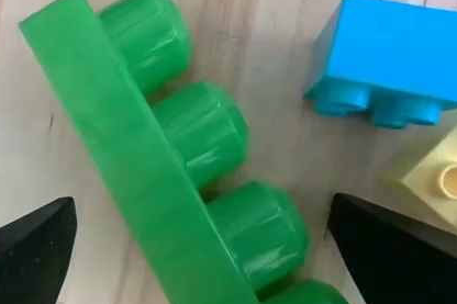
Q: Pick true or false: the long green block @ (181, 191) is to the left of the blue block @ (407, 59).
A) false B) true
A: B
Q: Which side of the blue block @ (407, 59) would I tap, right or left as seen in the image, to move it farther from the long green block @ (181, 191)?
A) right B) left
A: B
